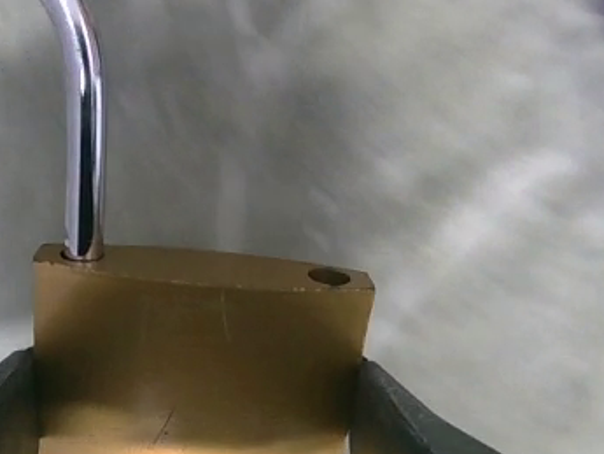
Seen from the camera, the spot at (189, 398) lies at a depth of 13 centimeters.
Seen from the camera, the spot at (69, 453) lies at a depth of 13 centimeters.
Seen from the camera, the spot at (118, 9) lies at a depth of 14 centimeters.
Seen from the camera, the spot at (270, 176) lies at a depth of 16 centimeters.
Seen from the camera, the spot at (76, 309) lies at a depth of 13 centimeters.
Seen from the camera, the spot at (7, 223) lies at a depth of 15 centimeters.
